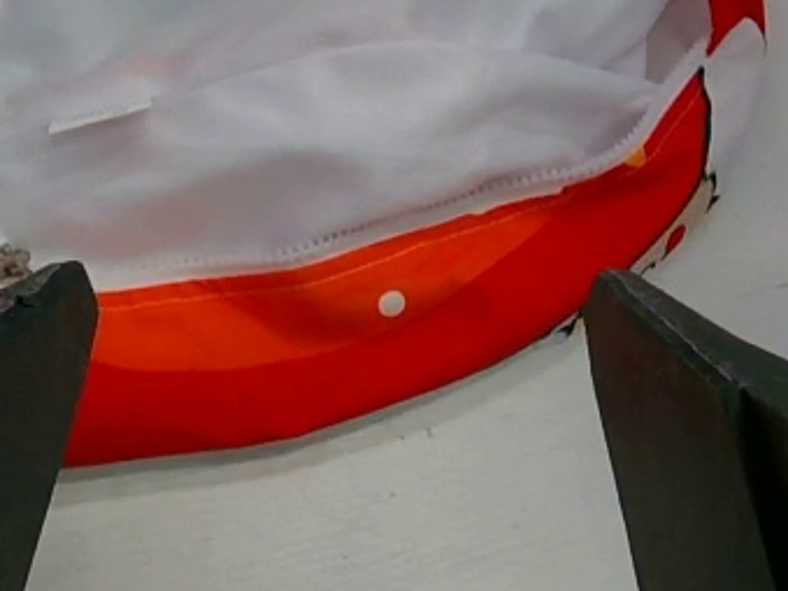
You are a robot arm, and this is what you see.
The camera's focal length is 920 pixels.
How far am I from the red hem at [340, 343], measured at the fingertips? The fingertips are 14.3 cm from the red hem at [340, 343].
